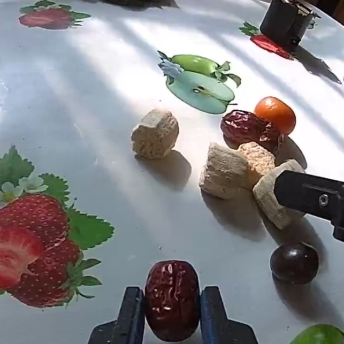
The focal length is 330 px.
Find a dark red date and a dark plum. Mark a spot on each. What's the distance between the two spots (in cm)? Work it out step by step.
Dark red date: pixel (172, 301), depth ≈ 11.3 cm
Dark plum: pixel (294, 261), depth ≈ 15.6 cm
Difference across the image ≈ 6.1 cm
Depth difference = 15.6 − 11.3 = 4.3 cm
Distance = √(difference across the image² + depth difference²) = √(6.1² + 4.3²) = 7.5 cm
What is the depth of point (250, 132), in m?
0.207
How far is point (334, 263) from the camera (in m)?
0.187
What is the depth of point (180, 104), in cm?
23.4
